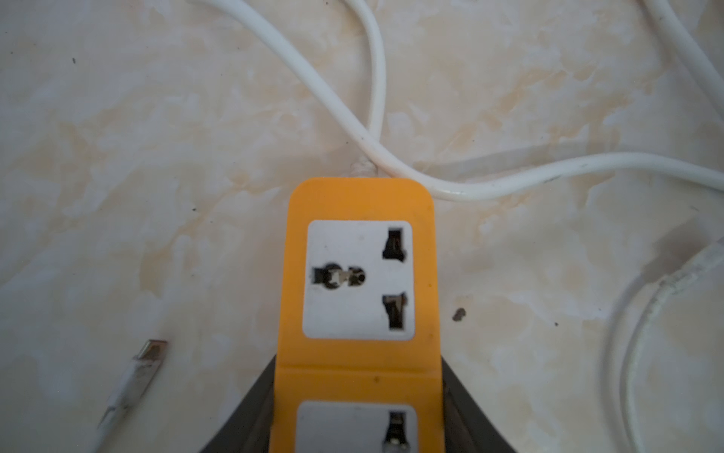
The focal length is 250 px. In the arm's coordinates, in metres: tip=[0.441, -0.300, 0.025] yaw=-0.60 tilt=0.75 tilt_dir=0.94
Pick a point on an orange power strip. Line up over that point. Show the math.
Orange power strip: at (359, 274)
Going straight down, the gripper lands at: (358, 364)
Gap right in the image ≈ 0.000 m
Gap up in the image ≈ 0.029 m
Image right, in the arm's axes = (cos(yaw), sin(yaw)) = (cos(-0.60), sin(-0.60)) = (0.825, -0.565)
Image up, in the arm's axes = (-sin(yaw), cos(yaw)) = (0.565, 0.825)
Move = gap right × image right + gap up × image up = 0.000 × (0.825, -0.565) + 0.029 × (0.565, 0.825) = (0.016, 0.024) m
Target = tip + move = (0.441, -0.300) + (0.016, 0.024) = (0.457, -0.276) m
Length of the move = √(0.016² + 0.024²) = 0.029 m
Lined up before the move (within 0.02 m)? 0.029 ≥ 0.02, so no
